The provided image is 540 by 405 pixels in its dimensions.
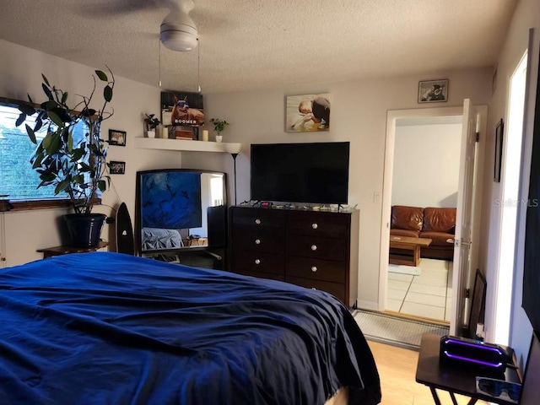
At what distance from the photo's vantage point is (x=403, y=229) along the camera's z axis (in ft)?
20.0

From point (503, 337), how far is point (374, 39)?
2100 millimetres

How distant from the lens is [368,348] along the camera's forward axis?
6.12 feet

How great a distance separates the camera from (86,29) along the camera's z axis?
8.11 ft

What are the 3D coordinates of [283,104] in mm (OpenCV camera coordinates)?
(154, -1088, 4000)

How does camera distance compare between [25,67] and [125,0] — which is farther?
[25,67]

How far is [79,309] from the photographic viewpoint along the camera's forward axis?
146cm

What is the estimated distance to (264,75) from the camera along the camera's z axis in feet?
11.6

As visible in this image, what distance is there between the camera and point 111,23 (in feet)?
7.70

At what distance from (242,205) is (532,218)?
3.03 meters

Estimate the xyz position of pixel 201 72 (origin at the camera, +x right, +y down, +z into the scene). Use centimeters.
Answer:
(-66, -125, 348)

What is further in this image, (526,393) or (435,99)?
(435,99)

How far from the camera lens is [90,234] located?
3.06m

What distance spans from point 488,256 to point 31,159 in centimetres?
363

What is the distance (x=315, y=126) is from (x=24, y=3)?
103 inches

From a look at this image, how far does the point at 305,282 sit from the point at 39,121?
2.64 meters

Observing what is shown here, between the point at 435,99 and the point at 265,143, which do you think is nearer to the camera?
the point at 435,99

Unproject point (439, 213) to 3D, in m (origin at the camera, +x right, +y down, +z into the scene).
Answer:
(2.83, 0.19, 6.05)

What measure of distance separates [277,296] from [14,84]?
2.64 meters

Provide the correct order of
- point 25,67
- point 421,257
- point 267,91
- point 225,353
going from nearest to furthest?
point 225,353 < point 25,67 < point 267,91 < point 421,257

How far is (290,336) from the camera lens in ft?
4.50

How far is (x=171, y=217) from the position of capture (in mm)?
4105

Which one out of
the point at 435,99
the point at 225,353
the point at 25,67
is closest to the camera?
the point at 225,353
